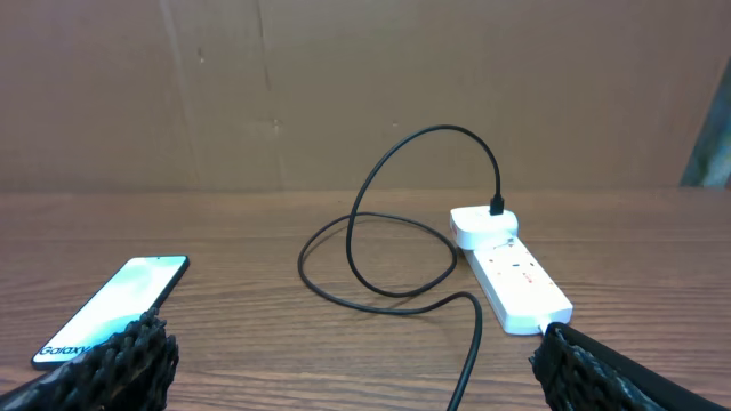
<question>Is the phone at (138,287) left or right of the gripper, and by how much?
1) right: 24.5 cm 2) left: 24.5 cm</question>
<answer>2</answer>
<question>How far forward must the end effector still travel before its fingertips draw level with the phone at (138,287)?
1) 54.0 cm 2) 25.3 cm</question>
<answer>2</answer>
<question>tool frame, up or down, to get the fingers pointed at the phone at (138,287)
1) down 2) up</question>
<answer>1</answer>
